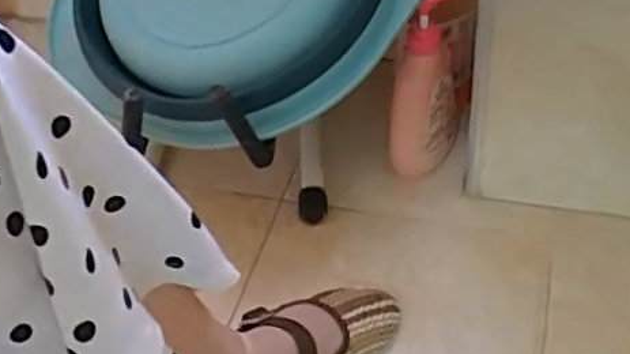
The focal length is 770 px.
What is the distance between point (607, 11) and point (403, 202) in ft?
1.022

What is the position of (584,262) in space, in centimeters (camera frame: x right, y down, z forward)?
(27.3, 8.6, 76.0)

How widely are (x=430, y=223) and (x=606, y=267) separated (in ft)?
0.612

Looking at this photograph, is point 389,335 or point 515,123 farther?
point 515,123

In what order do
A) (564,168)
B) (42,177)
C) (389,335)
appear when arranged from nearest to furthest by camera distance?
(42,177)
(389,335)
(564,168)

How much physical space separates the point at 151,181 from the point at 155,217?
2.5cm

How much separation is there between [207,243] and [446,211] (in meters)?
0.424

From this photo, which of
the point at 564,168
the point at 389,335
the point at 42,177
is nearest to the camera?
the point at 42,177

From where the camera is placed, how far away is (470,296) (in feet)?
2.466

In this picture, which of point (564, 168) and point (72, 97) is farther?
point (564, 168)

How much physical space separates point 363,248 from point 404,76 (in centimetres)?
18.4

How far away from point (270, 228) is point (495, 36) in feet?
1.025

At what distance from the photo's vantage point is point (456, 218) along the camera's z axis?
32.61 inches

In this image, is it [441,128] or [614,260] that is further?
[441,128]

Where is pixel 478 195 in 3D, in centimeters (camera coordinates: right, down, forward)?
(18.2, 2.1, 84.5)

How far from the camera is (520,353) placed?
2.289ft

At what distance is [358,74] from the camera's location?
711 mm

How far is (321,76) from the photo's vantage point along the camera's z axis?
712 millimetres

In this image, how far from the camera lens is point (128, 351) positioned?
1.362 feet

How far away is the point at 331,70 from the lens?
712mm

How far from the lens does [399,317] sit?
717 millimetres

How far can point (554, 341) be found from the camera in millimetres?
702

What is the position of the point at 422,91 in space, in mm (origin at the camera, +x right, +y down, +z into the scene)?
(111, -88, 783)
